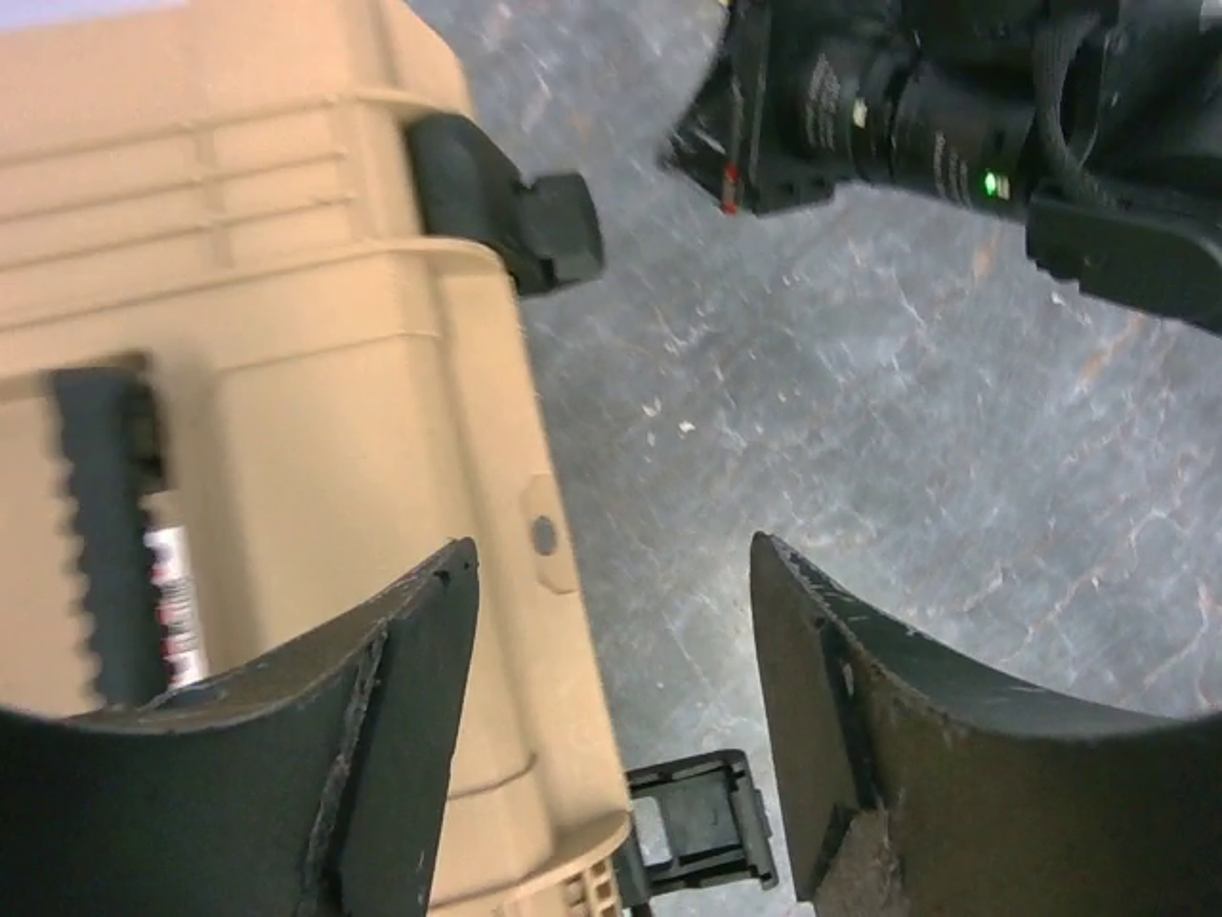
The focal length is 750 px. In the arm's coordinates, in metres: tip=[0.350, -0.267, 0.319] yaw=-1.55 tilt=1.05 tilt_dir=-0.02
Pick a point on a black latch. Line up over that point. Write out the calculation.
Black latch: at (541, 224)
Going straight down, the gripper lands at: (585, 588)
Offset right in the image: about -0.021 m
Offset up in the image: about 0.143 m
Image right, in the arm's axes = (cos(yaw), sin(yaw)) = (cos(-1.55), sin(-1.55)) = (0.021, -1.000)
Image up, in the arm's axes = (-sin(yaw), cos(yaw)) = (1.000, 0.021)
Move = offset right * image right + offset up * image up = -0.021 * (0.021, -1.000) + 0.143 * (1.000, 0.021) = (0.143, 0.024) m
Target = tip + move = (0.350, -0.267) + (0.143, 0.024) = (0.493, -0.243) m
Distance to move = sqrt(0.143^2 + 0.024^2) = 0.145 m
Lined up before moving (within 0.02 m)? 0.145 >= 0.02, so no
